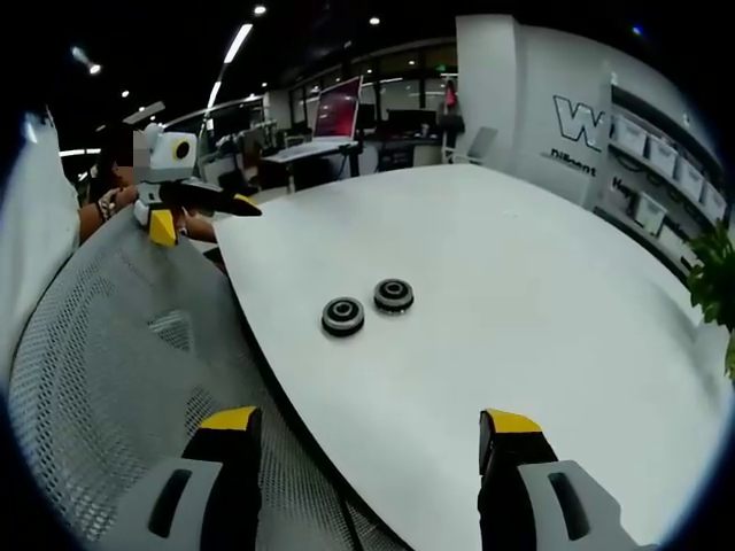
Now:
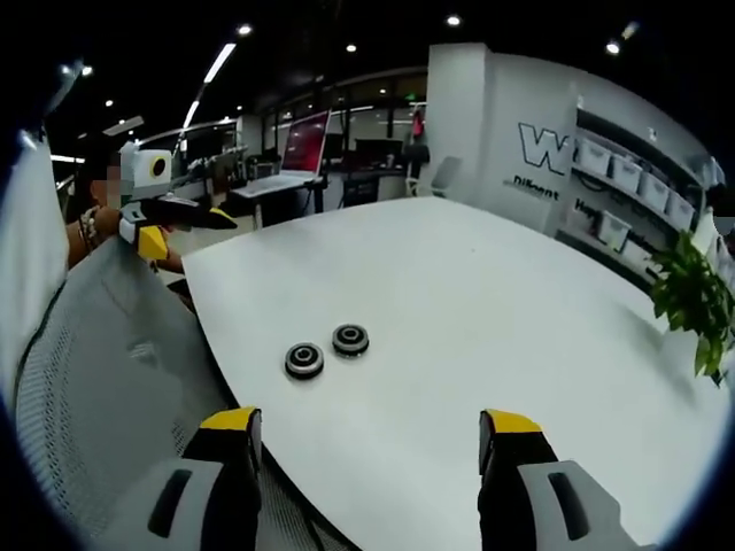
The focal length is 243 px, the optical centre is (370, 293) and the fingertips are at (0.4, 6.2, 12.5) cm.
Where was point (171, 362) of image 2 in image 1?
[201, 327]
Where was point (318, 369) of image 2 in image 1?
[358, 325]
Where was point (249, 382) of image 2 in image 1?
[281, 342]
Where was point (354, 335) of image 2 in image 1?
[397, 290]
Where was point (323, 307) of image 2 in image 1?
[362, 263]
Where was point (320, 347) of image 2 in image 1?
[361, 301]
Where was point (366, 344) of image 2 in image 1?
[411, 300]
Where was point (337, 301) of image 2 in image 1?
[377, 257]
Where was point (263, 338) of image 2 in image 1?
[298, 296]
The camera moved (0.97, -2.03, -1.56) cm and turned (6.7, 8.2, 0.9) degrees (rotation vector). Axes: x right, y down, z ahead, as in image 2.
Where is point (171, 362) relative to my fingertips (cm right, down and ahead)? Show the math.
In image 1: (201, 327)
Lens distortion: too large to triangulate
Depth ≈ 18.7 cm
Right of the camera ≈ -21.2 cm
Down from the camera ≈ 7.3 cm
Offset = (right, down, depth) − fingertips = (-21.2, 7.3, 18.7) − (0.4, 6.2, 12.5) = (-21.6, 1.1, 6.2) cm
If I closed now, would that point be between the fingertips? no
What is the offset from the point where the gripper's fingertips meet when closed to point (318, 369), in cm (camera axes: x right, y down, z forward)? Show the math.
In image 1: (358, 325)
Lens distortion: too large to triangulate
Depth ≈ 24.8 cm
Right of the camera ≈ -5.6 cm
Down from the camera ≈ 8.2 cm
Offset = (right, down, depth) − fingertips = (-5.6, 8.2, 24.8) − (0.4, 6.2, 12.5) = (-6.0, 2.0, 12.3) cm
If I closed now, would that point be between the fingertips? no
